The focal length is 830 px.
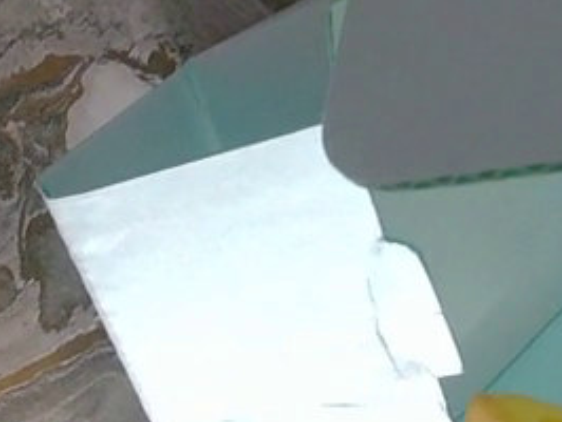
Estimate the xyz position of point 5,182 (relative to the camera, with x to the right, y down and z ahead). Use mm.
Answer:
(-41, -4, 121)

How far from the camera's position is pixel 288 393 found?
0.105 m

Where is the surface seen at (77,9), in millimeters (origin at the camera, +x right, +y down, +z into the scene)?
(-32, -31, 125)

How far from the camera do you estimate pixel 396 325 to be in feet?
0.311

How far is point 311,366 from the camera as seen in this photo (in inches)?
4.00

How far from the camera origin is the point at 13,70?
0.120 m

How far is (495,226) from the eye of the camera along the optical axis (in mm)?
185

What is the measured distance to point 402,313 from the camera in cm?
9.4

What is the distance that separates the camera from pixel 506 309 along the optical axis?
19.3 cm

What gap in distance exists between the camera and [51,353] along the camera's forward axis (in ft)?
0.423

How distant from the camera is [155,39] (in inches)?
5.31
